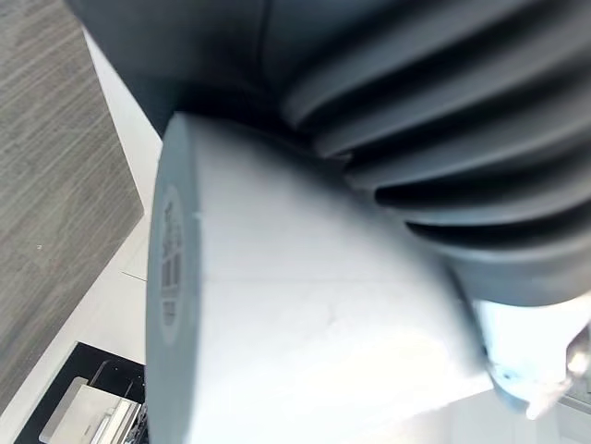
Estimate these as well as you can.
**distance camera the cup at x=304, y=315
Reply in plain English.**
In this image, the depth of the cup at x=304, y=315 is roughly 5.9 cm.

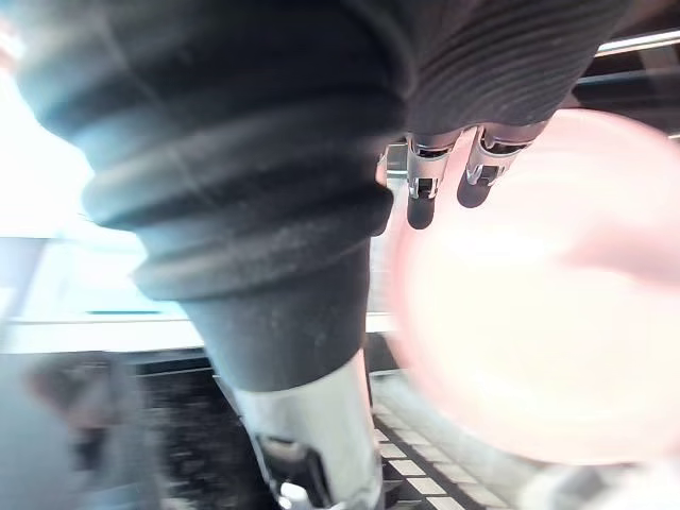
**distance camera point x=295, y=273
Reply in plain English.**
In this image, the depth of point x=295, y=273 is roughly 6.1 cm.

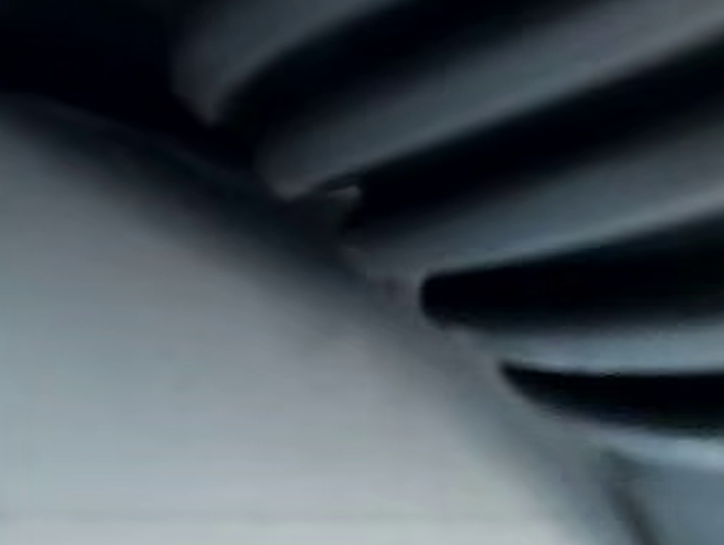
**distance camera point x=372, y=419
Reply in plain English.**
In this image, the depth of point x=372, y=419 is roughly 6.8 cm.

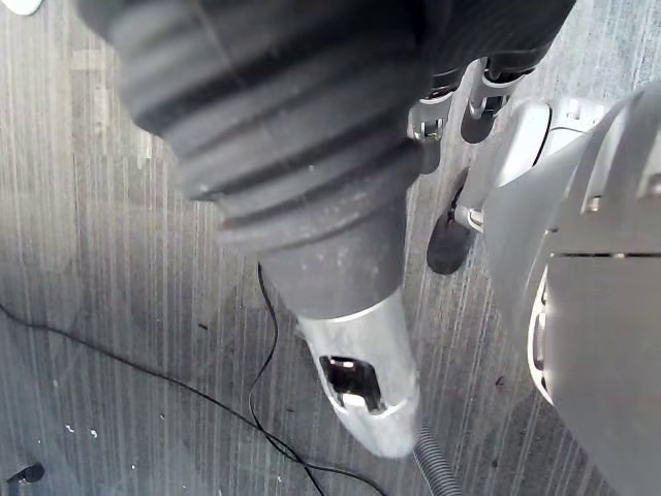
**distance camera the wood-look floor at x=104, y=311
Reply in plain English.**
In this image, the depth of the wood-look floor at x=104, y=311 is roughly 83.6 cm.

